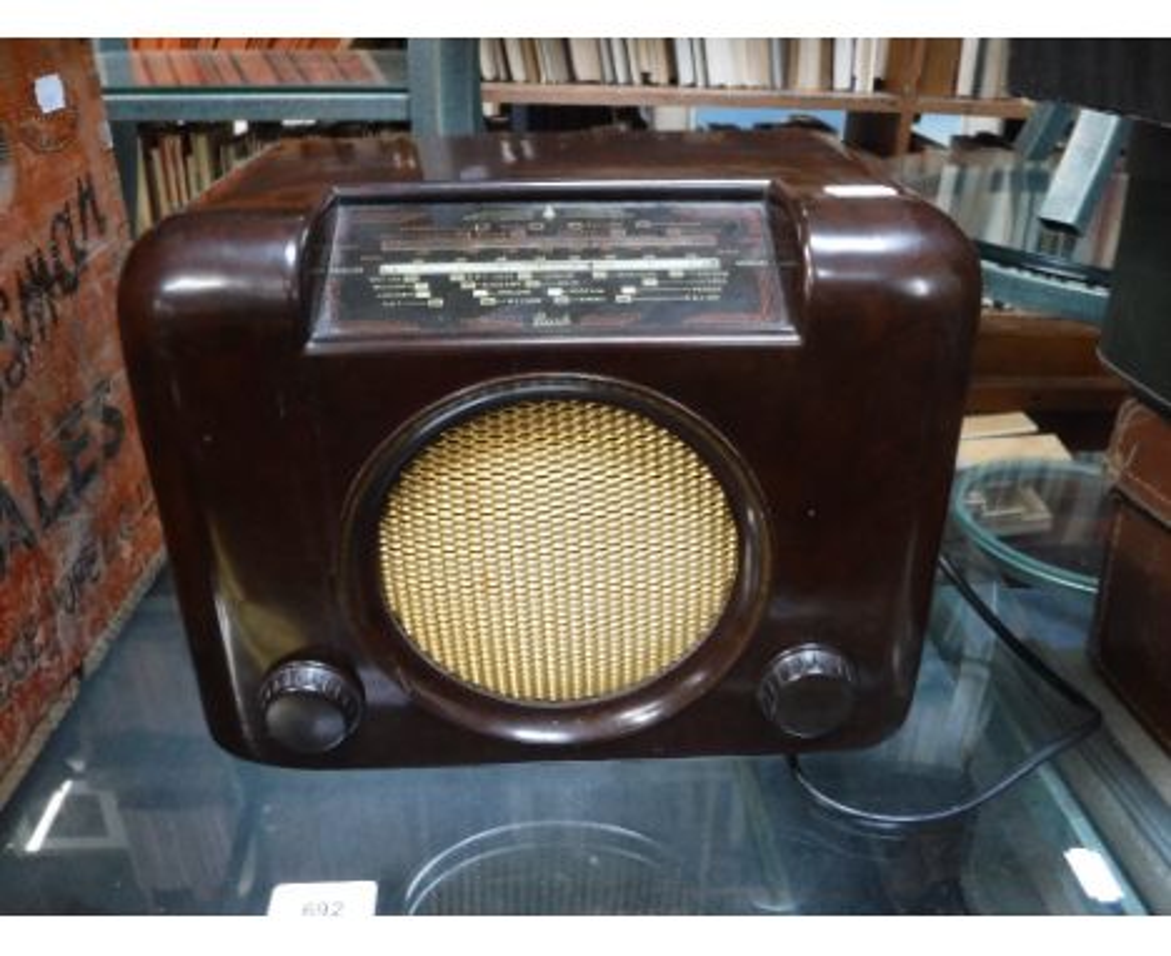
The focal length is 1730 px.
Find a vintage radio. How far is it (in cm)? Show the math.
Position in the image: (549, 446)
Edges: (151, 454), (954, 431)
Size in pixels = sqrt((954 - 151)^2 + (454 - 431)^2) = 803 px
Actual size ≈ 31.8 cm
Depth = focal length * actual size / size in pixels = 1730 * 31.8 / 803 = 68.5 cm
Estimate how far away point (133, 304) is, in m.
0.65
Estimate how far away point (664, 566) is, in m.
0.71
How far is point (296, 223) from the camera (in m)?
0.66
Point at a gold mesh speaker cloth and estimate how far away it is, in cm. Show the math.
Position in the image: (556, 551)
Edges: (381, 554), (736, 546)
Size in pixels = sqrt((736 - 381)^2 + (554 - 546)^2) = 355 px
Actual size ≈ 14.4 cm
Depth = focal length * actual size / size in pixels = 1730 * 14.4 / 355 = 70.2 cm
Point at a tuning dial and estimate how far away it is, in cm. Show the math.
Position in the image: (311, 704)
Edges: (261, 699), (361, 711)
Size in pixels = sqrt((361 - 261)^2 + (711 - 699)^2) = 101 px
Actual size ≈ 4.1 cm
Depth = focal length * actual size / size in pixels = 1730 * 4.1 / 101 = 70.2 cm
